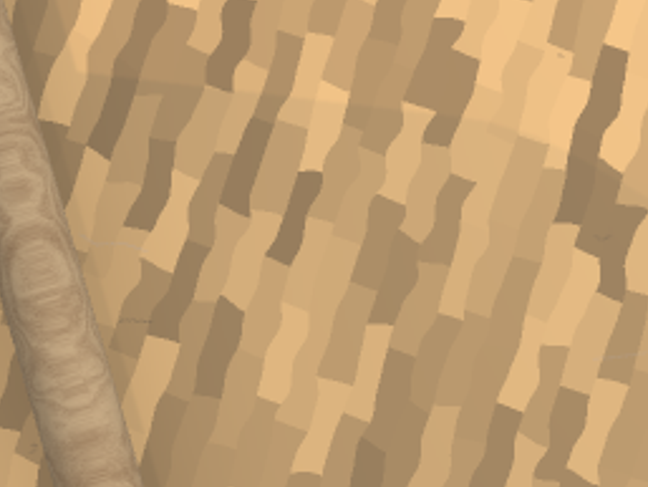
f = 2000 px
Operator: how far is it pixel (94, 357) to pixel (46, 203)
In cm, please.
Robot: ~4.7 cm.
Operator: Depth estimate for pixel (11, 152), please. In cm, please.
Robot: ~57.1 cm.
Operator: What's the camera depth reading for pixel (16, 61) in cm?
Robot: ~58.2 cm.
